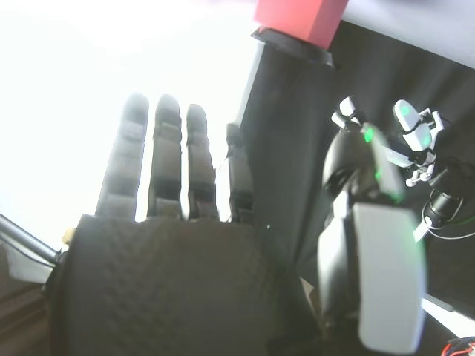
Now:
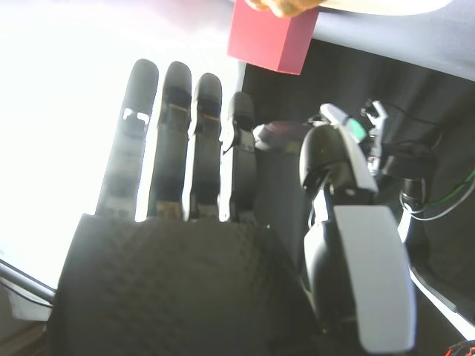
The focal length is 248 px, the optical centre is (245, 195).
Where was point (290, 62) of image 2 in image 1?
[322, 30]
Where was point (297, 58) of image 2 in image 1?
[328, 30]
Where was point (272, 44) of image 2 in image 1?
[305, 10]
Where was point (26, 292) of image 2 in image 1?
[26, 250]
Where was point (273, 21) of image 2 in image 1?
out of view
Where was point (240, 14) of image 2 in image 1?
out of view
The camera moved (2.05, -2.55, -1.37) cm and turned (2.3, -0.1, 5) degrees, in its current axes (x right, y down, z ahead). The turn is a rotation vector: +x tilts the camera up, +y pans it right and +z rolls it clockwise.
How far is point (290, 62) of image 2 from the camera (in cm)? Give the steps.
Same point in image 1: (322, 30)
Lens distortion: small
With the camera's turn undone = (322, 30) rotated by (-2.3, 0.1, -5) degrees = (307, 38)
Disparity in y = 38 − 62 = -24 px
Pixels from centre = 38 − 195 = -157 px
Depth = (focal length × move down − pixels from centre × move ahead) ÷ disparity = (248 × (-2.55) − (-157) × (-1.37)) ÷ (-24) = (-632.4 − 215.09) ÷ (-24) = -847.49 ÷ (-24) = 35.3 cm
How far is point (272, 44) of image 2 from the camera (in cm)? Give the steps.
Same point in image 1: (305, 10)
Lens distortion: too large to triangulate
Estimated depth ≈ 33.5 cm
